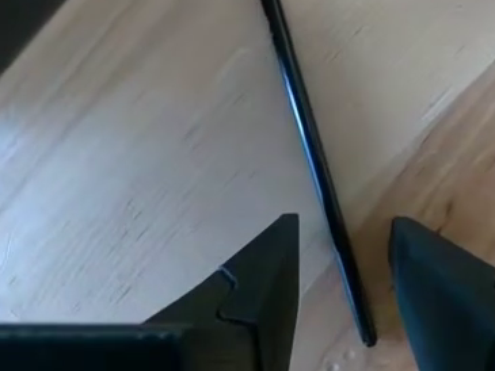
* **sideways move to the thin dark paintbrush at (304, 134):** 1.0 centimetres to the left
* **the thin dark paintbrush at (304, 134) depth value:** 10.2 centimetres
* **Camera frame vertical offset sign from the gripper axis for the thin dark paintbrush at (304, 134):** Up
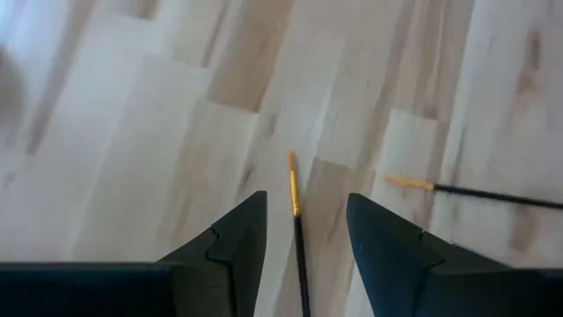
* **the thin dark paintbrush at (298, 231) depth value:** 18.9 centimetres
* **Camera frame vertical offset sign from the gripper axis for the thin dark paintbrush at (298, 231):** Down
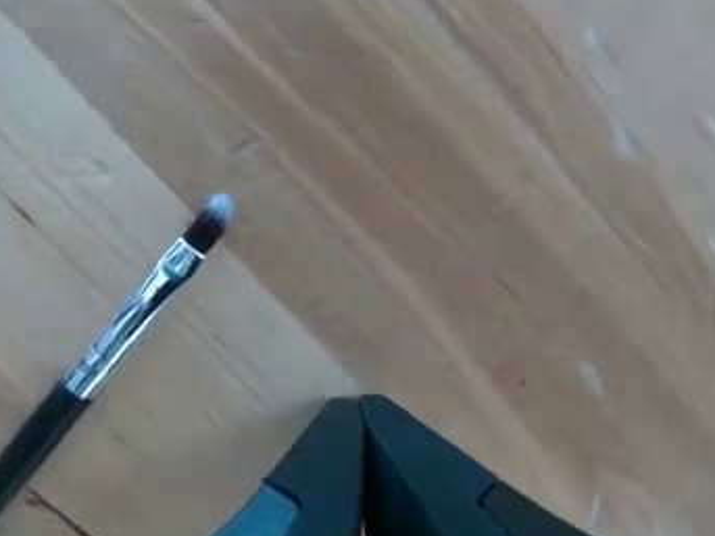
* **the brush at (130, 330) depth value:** 10.9 centimetres
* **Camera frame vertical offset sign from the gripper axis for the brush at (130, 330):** Up
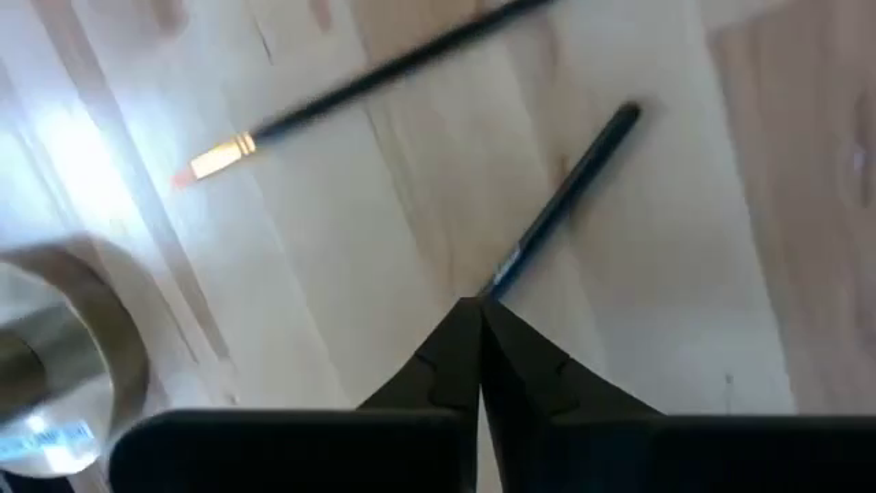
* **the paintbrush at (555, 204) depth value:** 12.2 centimetres
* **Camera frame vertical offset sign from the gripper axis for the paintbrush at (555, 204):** Up
